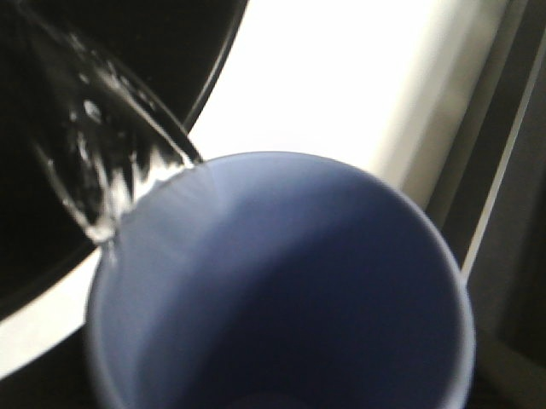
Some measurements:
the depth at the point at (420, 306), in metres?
The depth is 0.099 m.
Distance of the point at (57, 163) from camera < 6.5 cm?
nope
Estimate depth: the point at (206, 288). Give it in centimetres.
Somewhere near 12.1 cm.
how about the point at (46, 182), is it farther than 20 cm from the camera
nope
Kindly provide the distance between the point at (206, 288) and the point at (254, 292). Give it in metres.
That's roughly 0.020 m.
